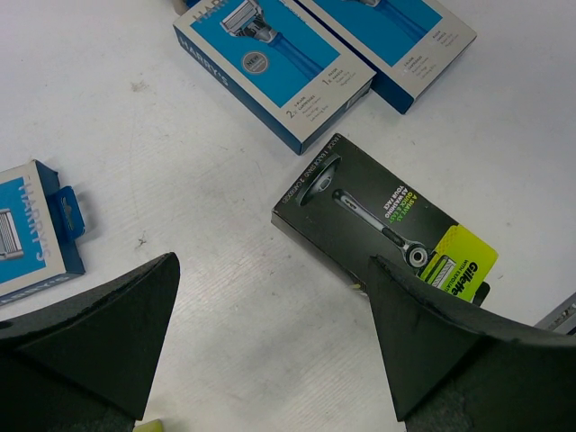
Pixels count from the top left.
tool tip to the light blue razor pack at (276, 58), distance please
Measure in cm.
27.8 centimetres.
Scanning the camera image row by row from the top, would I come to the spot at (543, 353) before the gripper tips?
No.
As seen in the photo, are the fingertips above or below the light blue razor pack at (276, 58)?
Below.
